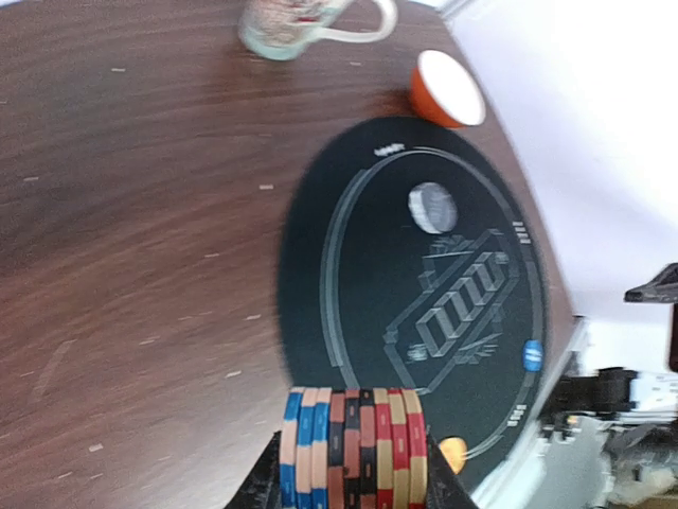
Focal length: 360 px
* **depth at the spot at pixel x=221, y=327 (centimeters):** 25.7
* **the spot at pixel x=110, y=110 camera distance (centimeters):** 23.0
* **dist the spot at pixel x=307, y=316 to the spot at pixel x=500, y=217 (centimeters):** 35.8
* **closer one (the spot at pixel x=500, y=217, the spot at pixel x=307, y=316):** spot at pixel x=307, y=316
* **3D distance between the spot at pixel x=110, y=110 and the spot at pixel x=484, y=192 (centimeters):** 47.9
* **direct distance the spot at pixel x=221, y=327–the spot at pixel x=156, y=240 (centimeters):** 8.3
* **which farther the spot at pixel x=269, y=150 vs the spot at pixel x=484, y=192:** spot at pixel x=484, y=192
